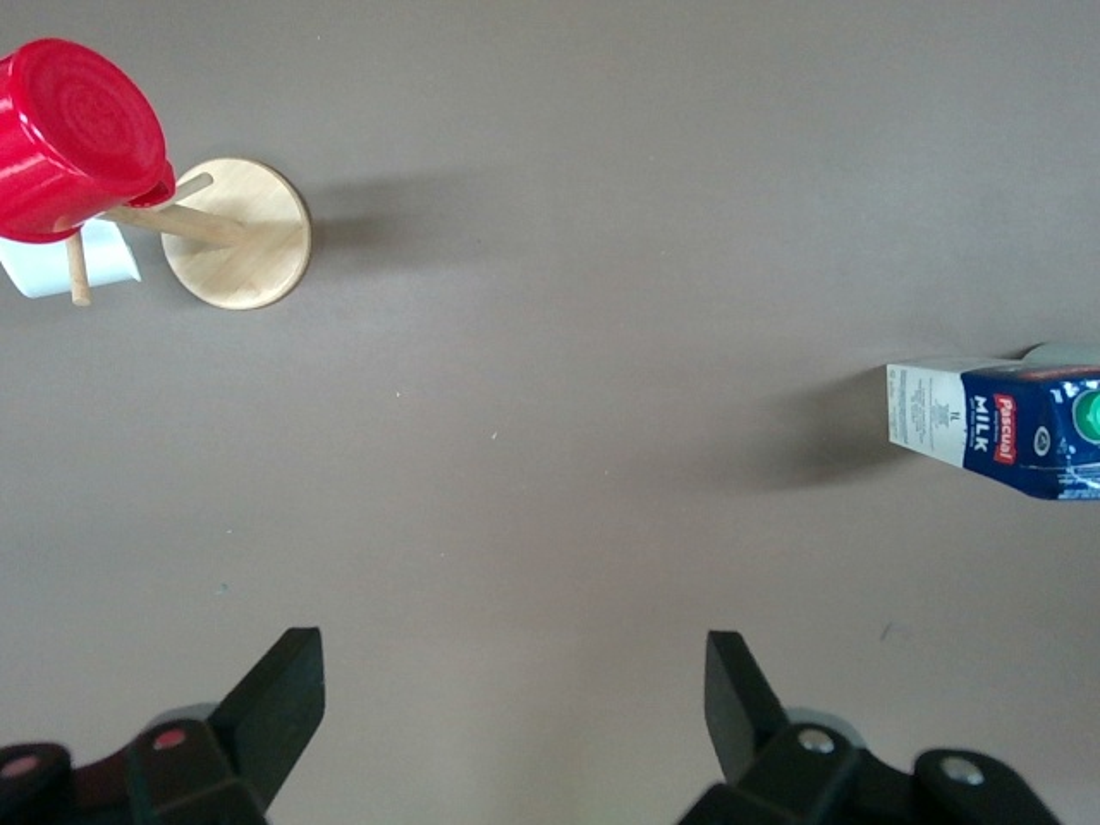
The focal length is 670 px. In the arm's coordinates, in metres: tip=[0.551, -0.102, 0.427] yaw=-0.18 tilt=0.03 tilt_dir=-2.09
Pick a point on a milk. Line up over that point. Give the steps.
Milk: at (994, 430)
Spot straight below the gripper: (549, 432)
Error right in the picture ~ 0.305 m
Error up in the picture ~ 0.016 m
Picture right, in the arm's axes = (cos(yaw), sin(yaw)) = (cos(-0.18), sin(-0.18)) = (0.984, -0.179)
Picture up, in the arm's axes = (-sin(yaw), cos(yaw)) = (0.179, 0.984)
Move = error right * picture right + error up * picture up = 0.305 * (0.984, -0.179) + 0.016 * (0.179, 0.984) = (0.303, -0.039) m
Goal = tip + move = (0.551, -0.102) + (0.303, -0.039) = (0.854, -0.141) m
Length of the move = sqrt(0.303**2 + (-0.039)**2) = 0.305 m
Lined up before the move (within 0.02 m)? 0.305 >= 0.02, so no
